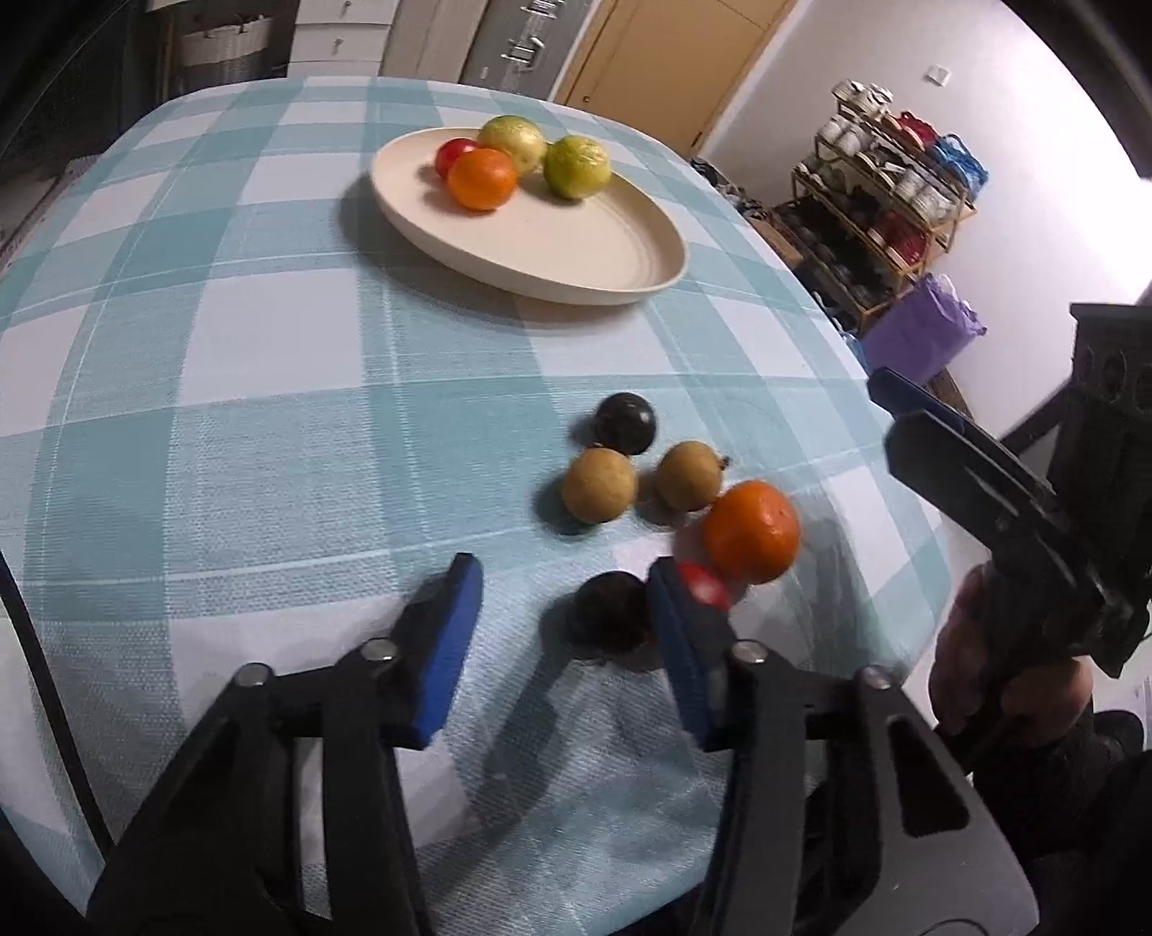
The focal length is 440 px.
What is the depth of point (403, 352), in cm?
16.5
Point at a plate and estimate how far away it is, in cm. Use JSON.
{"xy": [610, 248], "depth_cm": 26.1}
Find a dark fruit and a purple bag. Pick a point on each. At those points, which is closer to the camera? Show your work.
Dark fruit: at (626, 420), depth ≈ 16.4 cm
Purple bag: at (929, 326), depth ≈ 103.1 cm
Comparison: 16.4 < 103.1
Closer: dark fruit
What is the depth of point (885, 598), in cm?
20.3
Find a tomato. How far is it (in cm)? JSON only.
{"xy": [461, 144], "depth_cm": 22.1}
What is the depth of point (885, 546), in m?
0.228
